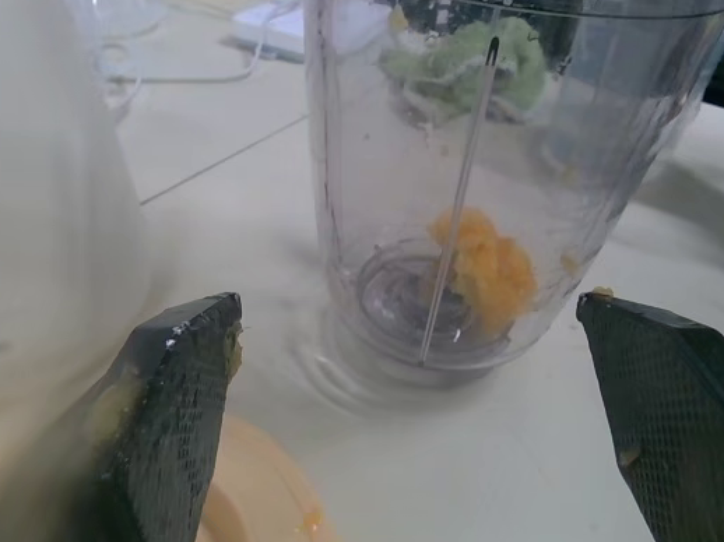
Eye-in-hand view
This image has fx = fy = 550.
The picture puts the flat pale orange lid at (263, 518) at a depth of 165 millimetres.
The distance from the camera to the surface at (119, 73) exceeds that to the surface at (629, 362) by 361 millimetres.
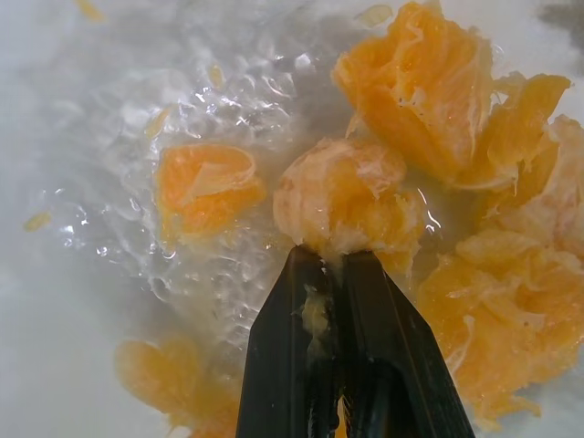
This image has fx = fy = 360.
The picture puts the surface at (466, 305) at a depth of 90 millimetres.
